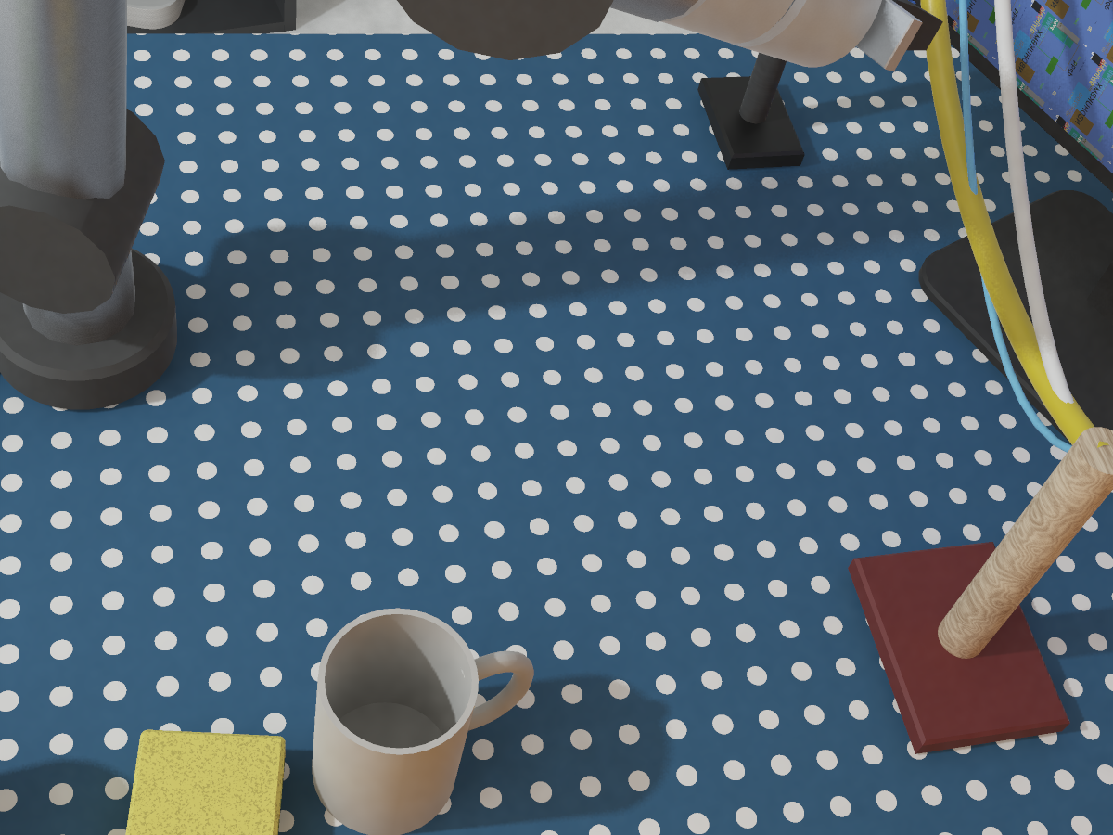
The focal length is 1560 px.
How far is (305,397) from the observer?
2.964 feet

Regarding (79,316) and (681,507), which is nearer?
(79,316)

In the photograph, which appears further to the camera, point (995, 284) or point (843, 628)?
point (843, 628)

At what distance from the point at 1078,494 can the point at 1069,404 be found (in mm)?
44

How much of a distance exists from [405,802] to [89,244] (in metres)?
0.31

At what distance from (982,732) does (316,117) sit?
1.870ft

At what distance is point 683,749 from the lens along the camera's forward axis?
812 millimetres

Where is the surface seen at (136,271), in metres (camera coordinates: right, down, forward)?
(-0.240, -0.084, 0.894)

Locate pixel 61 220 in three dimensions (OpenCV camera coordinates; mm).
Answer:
(-239, -95, 756)

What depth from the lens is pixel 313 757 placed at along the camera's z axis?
752 mm

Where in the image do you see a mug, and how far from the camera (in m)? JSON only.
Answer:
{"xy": [400, 705], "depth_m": 0.797}

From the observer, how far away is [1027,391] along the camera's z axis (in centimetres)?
98.2

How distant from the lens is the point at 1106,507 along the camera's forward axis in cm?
94.7

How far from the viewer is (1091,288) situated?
104.0 cm

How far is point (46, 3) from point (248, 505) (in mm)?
299

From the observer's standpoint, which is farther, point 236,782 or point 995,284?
point 995,284

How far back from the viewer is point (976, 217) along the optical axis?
798mm

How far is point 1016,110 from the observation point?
76.1cm
